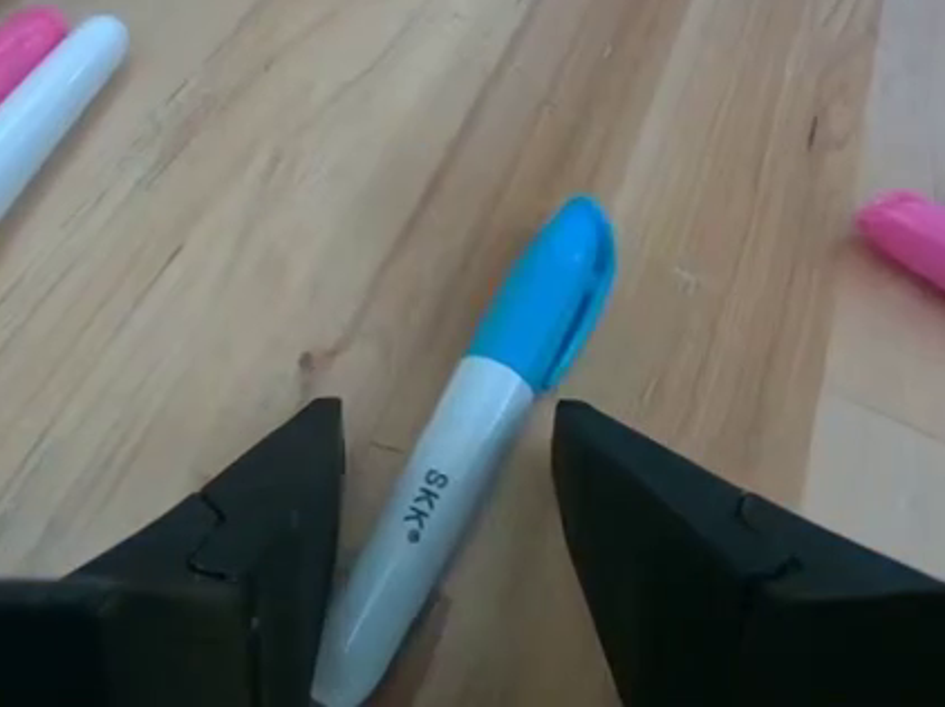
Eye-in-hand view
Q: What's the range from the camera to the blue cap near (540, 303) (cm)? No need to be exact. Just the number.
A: 12
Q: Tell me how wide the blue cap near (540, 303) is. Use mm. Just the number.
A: 16
